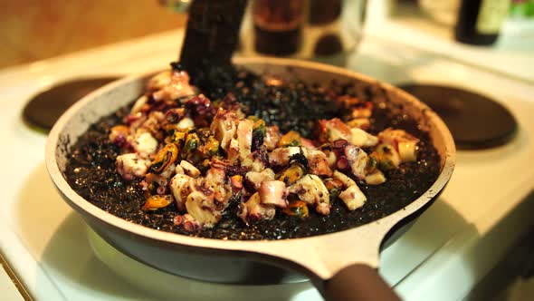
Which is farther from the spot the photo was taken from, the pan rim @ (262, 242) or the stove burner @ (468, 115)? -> stove burner
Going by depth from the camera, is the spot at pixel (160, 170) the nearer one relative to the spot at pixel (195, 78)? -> yep
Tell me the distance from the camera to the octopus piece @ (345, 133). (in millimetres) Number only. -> 524
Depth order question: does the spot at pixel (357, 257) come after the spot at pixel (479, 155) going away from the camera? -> nope
